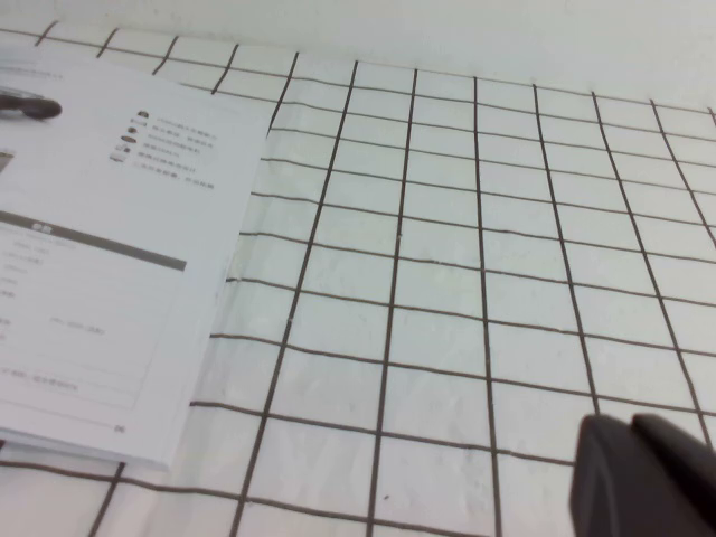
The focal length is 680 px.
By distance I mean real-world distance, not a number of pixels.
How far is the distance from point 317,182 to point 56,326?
0.603 feet

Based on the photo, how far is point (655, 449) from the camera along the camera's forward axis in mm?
101

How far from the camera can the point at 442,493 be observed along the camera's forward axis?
274 millimetres

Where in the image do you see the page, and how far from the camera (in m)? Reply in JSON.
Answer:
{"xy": [102, 257], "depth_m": 0.334}

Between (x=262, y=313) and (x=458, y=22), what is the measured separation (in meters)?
0.331

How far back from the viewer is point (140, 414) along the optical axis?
282mm

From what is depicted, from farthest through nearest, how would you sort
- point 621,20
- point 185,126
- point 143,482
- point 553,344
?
point 621,20
point 185,126
point 553,344
point 143,482

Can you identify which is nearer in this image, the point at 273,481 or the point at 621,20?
the point at 273,481

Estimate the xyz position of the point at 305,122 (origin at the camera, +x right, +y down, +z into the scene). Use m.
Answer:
(-0.035, -0.113, 0.477)

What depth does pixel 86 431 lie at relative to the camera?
0.897ft

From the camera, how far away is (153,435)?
0.276 m

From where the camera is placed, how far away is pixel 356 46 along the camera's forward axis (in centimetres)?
55.8

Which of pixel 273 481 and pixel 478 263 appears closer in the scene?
pixel 273 481

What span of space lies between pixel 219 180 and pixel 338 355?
14.9 centimetres

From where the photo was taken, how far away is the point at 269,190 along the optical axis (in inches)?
16.18

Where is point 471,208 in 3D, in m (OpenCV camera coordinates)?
(0.073, -0.047, 0.427)

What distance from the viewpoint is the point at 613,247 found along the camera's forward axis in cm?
41.6

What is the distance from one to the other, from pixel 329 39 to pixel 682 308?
0.342m
